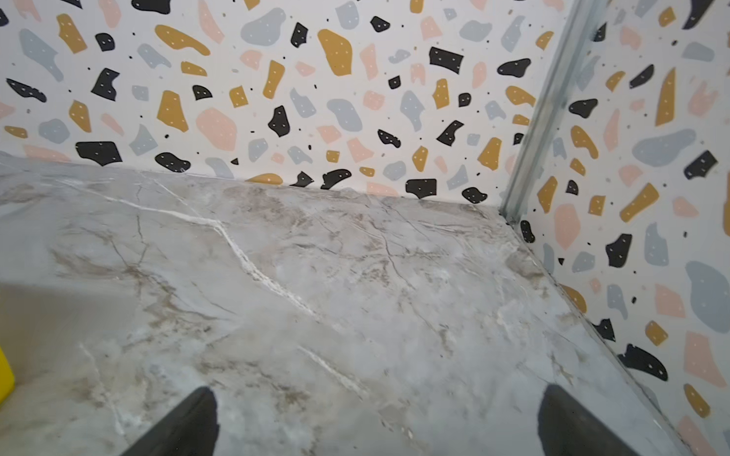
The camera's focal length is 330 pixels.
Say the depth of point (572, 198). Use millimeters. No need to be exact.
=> Approx. 471 millimeters
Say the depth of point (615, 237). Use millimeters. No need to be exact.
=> Approx. 399 millimeters
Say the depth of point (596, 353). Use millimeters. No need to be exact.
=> Approx. 320 millimeters
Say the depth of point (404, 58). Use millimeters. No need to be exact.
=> Approx. 472 millimeters
